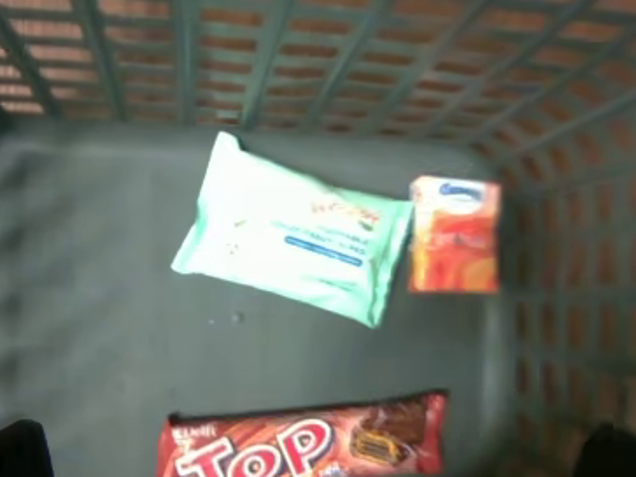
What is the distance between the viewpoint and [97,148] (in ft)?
1.116

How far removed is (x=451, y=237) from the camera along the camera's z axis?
0.362m

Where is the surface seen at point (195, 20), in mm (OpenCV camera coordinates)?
(-48, -85, 222)

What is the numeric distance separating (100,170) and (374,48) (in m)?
0.186

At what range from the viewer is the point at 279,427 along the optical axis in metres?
0.334

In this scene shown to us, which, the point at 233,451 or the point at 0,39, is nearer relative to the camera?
the point at 0,39

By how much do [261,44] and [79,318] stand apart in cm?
19.4

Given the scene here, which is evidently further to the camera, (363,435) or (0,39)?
(363,435)

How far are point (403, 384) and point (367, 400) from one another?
1.04 inches

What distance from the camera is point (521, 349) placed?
0.369 meters

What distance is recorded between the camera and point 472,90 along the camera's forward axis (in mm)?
286

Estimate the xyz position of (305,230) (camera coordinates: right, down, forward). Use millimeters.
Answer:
(-8, -5, 344)

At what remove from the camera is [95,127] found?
335 millimetres

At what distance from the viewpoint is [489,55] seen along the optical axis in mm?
250

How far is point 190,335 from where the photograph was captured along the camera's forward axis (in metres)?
0.342

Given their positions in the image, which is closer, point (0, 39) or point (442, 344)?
point (0, 39)

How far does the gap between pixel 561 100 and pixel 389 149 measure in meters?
0.113

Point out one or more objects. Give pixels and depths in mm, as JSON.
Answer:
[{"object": "pale green packet", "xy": [298, 249], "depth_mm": 343}, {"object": "red Top bar", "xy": [305, 449], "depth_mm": 335}, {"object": "small orange carton", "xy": [454, 232], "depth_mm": 362}]
